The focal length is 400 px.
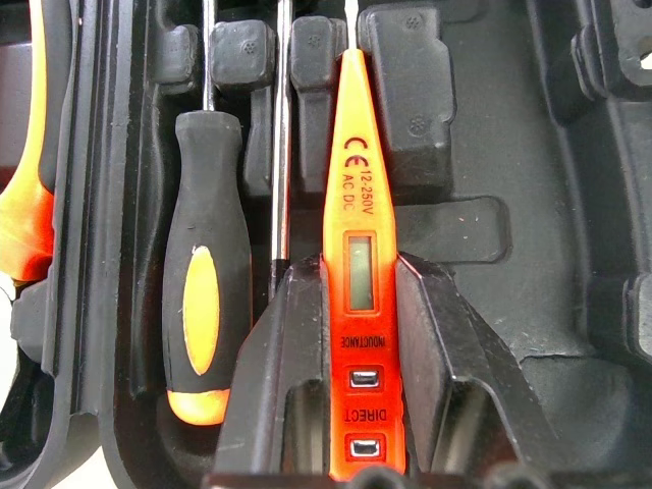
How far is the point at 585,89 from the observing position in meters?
0.097

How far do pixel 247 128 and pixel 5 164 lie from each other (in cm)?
7.1

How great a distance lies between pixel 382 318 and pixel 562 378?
55 millimetres

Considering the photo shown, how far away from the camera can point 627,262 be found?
9.2cm

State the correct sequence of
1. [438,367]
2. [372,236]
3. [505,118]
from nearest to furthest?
[438,367] → [372,236] → [505,118]

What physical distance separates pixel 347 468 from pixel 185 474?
44 millimetres

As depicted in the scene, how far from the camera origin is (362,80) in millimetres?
99

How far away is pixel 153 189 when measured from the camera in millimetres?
105

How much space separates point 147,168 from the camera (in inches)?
4.11

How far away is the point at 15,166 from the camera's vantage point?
113 mm

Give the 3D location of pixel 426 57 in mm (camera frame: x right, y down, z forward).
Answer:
(25, -47, 99)

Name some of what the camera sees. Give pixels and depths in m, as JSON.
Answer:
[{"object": "slim orange screwdriver", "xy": [360, 205], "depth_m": 0.093}, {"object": "black-and-orange-handled screwdriver", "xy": [203, 305], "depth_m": 0.096}]

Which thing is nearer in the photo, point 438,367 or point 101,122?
point 438,367

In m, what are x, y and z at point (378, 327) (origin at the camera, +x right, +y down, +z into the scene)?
(0.011, 0.018, 0.089)

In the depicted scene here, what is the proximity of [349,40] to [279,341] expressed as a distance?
8.2 cm

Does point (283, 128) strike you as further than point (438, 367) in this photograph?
Yes

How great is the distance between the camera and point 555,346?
0.105 metres

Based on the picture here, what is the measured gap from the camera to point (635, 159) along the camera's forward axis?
0.091 m
